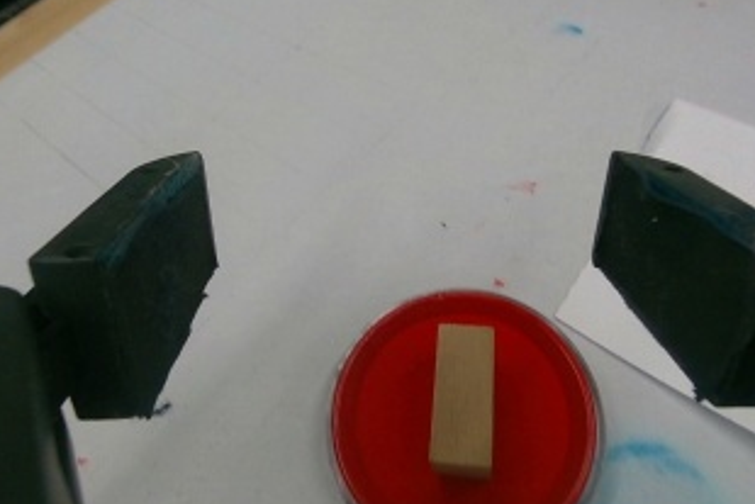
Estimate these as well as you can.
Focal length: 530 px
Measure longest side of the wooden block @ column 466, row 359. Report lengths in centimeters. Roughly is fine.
around 4 centimetres
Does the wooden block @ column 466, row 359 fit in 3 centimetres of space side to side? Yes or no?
yes
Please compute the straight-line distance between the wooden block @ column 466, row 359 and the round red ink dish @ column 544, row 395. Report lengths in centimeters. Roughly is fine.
around 3 centimetres
